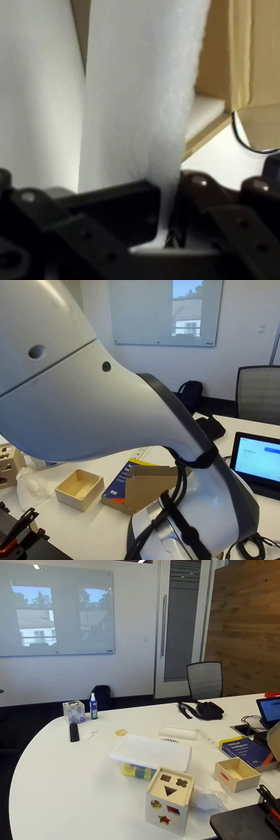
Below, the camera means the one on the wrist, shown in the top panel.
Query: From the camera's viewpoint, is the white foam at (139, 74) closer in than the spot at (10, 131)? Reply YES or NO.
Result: YES
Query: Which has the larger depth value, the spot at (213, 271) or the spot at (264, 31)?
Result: the spot at (264, 31)
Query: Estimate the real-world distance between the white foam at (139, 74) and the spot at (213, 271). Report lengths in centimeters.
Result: 6 cm
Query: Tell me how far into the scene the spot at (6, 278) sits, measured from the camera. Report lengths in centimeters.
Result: 8 cm
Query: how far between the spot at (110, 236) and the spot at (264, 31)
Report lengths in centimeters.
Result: 26 cm
